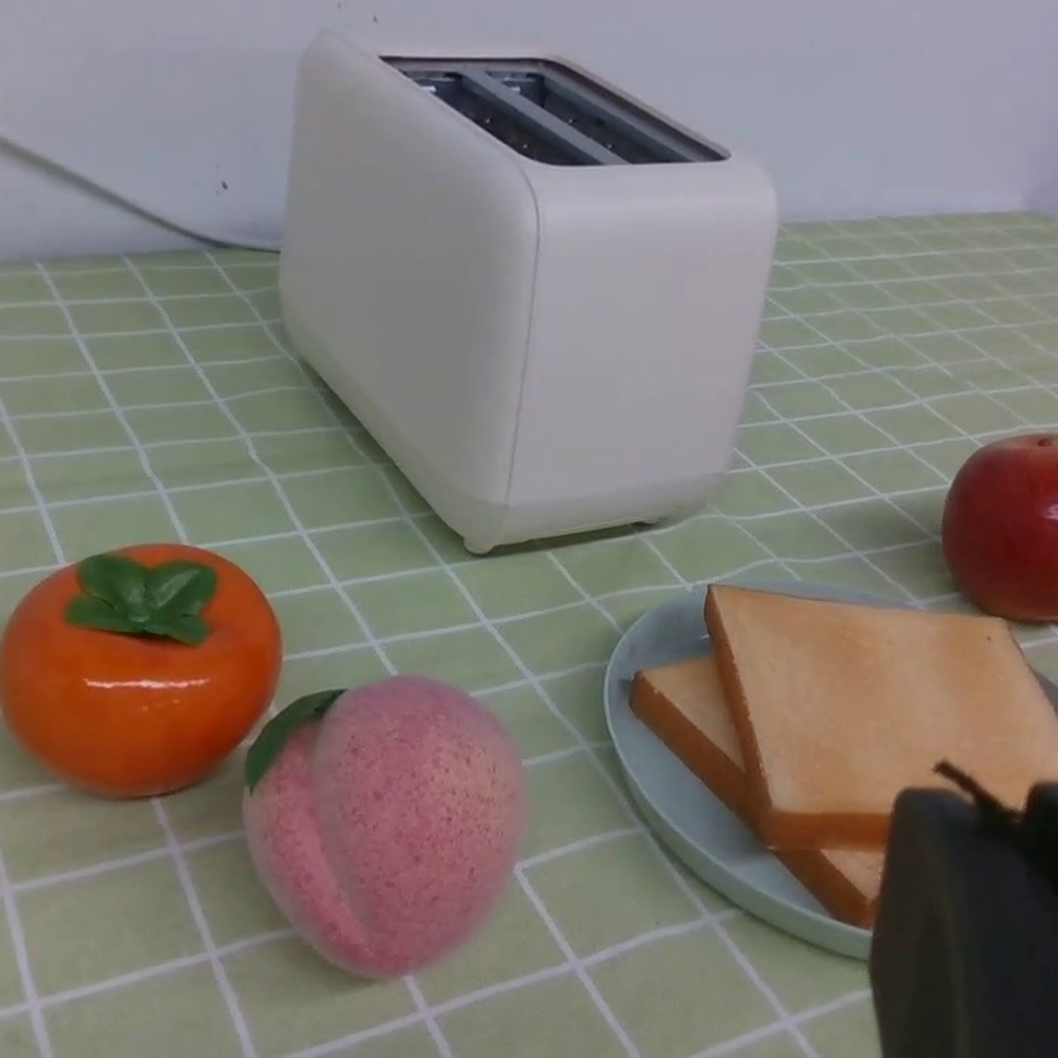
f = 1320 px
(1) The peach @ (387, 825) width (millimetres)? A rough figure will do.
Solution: 72 mm
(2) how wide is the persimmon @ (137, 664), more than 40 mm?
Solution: yes
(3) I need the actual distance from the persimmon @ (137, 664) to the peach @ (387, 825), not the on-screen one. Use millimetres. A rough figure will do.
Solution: 91 mm
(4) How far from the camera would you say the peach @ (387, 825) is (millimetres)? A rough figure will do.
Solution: 337 mm
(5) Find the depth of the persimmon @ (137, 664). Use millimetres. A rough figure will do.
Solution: 376 mm
